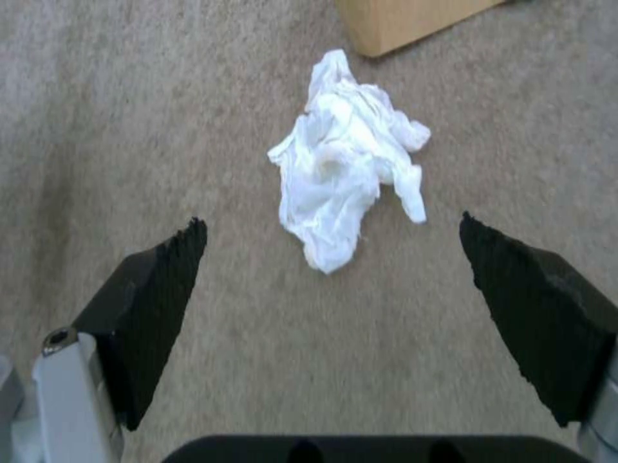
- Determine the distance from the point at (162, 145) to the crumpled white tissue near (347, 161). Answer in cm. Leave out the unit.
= 19
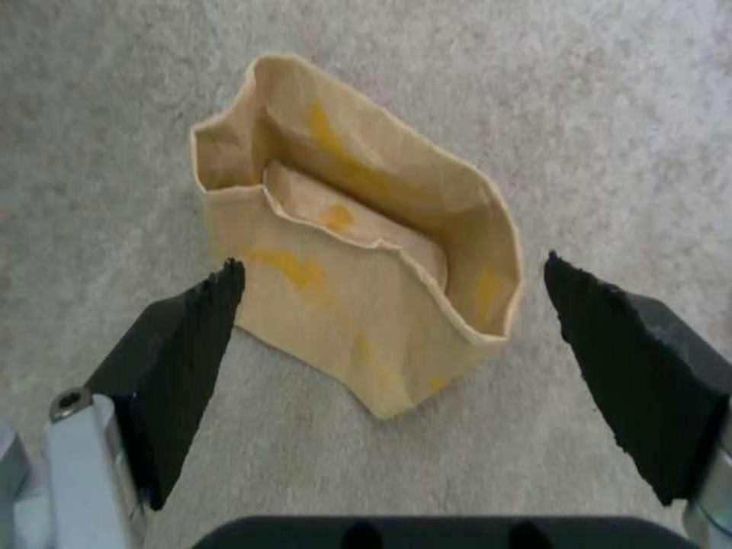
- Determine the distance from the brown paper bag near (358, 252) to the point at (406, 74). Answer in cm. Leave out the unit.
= 14
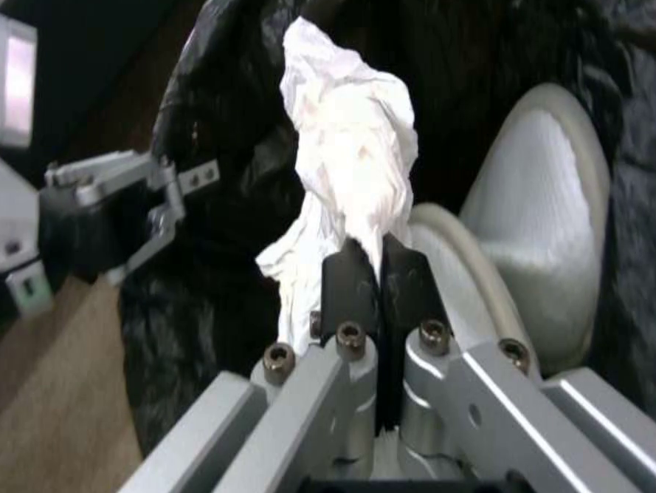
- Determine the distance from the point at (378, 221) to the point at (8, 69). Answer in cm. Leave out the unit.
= 19
